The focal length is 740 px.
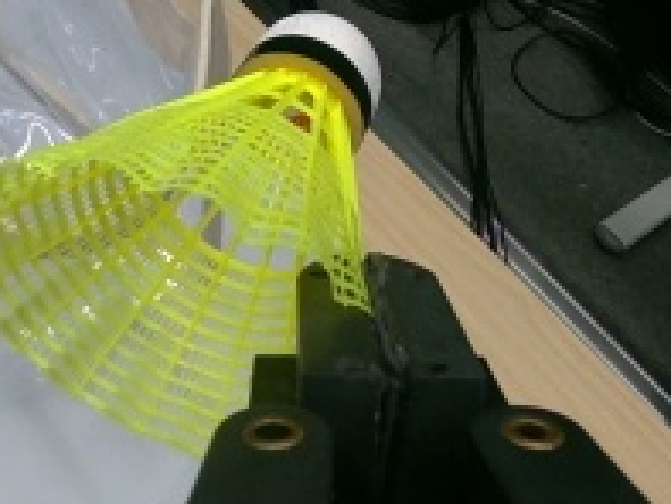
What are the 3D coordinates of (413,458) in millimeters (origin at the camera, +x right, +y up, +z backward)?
(8, -22, -78)

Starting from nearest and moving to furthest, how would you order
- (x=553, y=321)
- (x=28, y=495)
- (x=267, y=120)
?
(x=267, y=120), (x=28, y=495), (x=553, y=321)

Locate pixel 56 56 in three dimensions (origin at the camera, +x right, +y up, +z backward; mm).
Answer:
(-173, 121, -452)

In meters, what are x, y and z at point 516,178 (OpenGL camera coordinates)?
(0.346, 0.140, -1.451)

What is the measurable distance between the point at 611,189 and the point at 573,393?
1.159 metres

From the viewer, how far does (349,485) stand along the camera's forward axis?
3.12 inches

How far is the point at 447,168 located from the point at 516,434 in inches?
54.42

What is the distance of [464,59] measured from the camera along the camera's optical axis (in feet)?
5.326

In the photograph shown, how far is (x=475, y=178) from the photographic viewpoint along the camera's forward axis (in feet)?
4.665

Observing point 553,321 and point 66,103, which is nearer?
point 66,103

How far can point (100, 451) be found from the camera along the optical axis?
0.323 m

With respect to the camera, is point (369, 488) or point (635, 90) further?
point (635, 90)

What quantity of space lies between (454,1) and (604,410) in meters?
1.384

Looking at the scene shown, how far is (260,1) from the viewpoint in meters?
1.610

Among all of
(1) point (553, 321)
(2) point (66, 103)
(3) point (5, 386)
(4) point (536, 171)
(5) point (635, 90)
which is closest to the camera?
(3) point (5, 386)

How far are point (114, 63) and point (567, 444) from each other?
17.52 inches

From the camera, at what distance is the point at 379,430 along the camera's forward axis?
3.14 inches

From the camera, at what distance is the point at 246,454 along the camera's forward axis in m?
0.068

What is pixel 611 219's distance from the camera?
1401 millimetres

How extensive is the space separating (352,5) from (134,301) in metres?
1.642

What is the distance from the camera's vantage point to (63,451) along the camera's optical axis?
0.319 meters

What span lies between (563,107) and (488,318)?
1.278 metres
